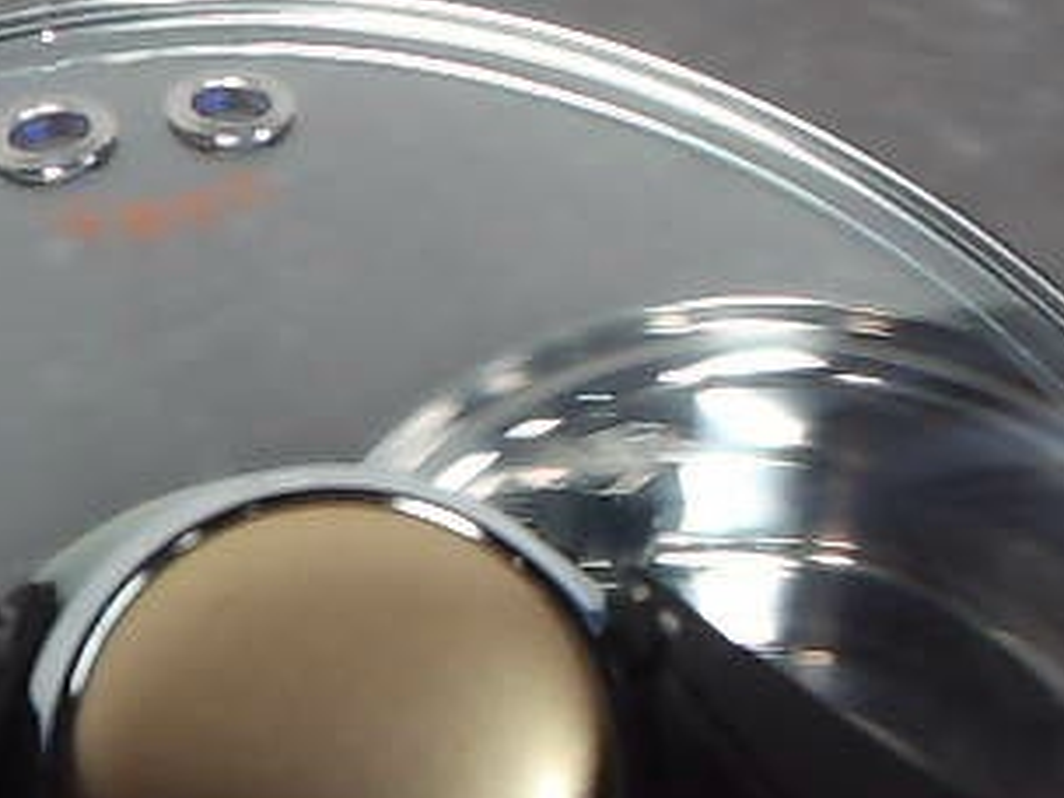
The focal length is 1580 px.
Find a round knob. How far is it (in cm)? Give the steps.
Pixel: (344, 785)
Opposite edges: (64, 777), (614, 777)
Span in the image = 614 - 64 = 550 px
Physical span ≈ 3.7 cm
Distance = focal length × physical span / span in the image = 1580 × 3.7 / 550 = 10.6 cm
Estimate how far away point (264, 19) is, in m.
0.216
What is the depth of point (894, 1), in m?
0.708
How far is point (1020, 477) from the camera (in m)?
0.181
